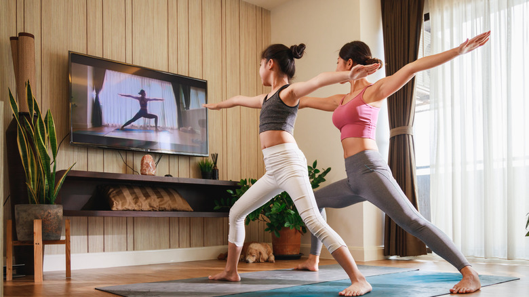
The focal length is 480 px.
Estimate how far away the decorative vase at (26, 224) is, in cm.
288.9
